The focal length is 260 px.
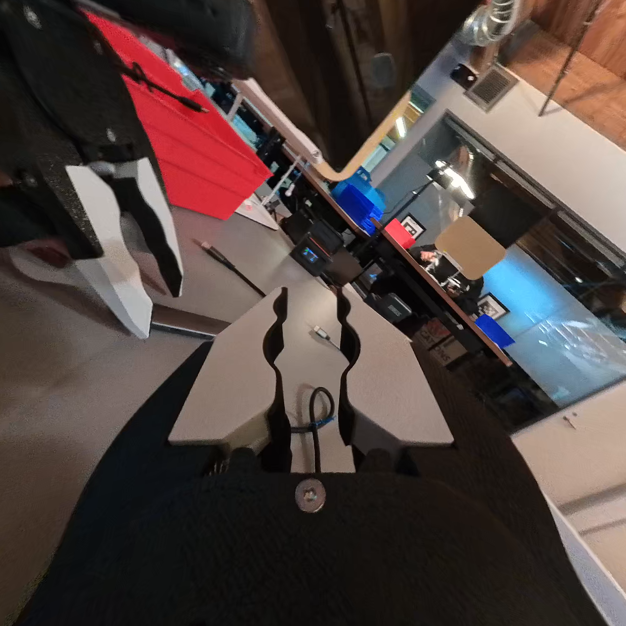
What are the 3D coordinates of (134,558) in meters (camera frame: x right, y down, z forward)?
(-0.029, 0.040, 0.043)

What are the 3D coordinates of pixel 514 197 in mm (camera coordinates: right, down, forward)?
(1000, -571, 1300)

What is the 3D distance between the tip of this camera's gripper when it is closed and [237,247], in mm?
269

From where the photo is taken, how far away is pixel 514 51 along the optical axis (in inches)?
118.74

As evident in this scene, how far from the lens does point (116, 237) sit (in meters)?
0.140

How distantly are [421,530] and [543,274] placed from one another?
416.4 cm

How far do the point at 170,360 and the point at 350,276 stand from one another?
0.533m

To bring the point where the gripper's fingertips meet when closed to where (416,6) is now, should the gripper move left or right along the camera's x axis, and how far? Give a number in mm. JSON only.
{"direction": "right", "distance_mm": 182}

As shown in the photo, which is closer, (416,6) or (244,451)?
(244,451)

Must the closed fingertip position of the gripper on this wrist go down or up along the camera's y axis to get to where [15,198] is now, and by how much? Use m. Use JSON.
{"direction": "up", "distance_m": 0.037}

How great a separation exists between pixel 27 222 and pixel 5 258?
0.063m

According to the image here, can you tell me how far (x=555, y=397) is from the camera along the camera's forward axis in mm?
3176

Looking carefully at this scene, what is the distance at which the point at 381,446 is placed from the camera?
0.217 feet

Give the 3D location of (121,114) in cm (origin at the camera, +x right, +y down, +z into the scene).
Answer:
(-10.6, -11.0, 14.6)

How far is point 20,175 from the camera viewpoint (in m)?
0.104

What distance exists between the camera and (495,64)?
3123 millimetres

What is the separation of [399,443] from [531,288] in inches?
162.29

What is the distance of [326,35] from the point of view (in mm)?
455

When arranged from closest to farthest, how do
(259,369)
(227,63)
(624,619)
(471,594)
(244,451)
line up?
(471,594), (244,451), (259,369), (227,63), (624,619)

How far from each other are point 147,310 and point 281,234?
1.512 feet

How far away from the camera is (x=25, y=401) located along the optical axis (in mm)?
121

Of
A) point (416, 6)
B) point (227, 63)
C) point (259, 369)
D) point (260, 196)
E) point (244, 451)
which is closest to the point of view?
point (244, 451)

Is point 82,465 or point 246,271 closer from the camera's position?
point 82,465

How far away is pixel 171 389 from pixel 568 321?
425.7cm

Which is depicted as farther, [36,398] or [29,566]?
[36,398]

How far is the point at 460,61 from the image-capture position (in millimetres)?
3282

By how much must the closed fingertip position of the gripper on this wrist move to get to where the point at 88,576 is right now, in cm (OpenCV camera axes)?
(-3.5, 5.5, -11.2)
